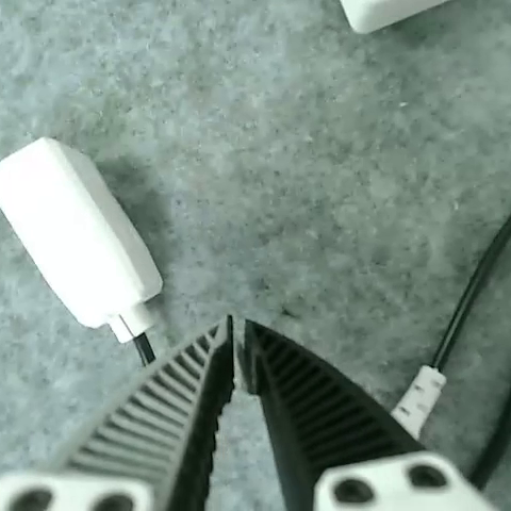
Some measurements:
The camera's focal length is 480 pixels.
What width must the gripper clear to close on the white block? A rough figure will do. 1in
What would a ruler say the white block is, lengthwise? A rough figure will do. 2in
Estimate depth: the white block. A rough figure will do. 5in
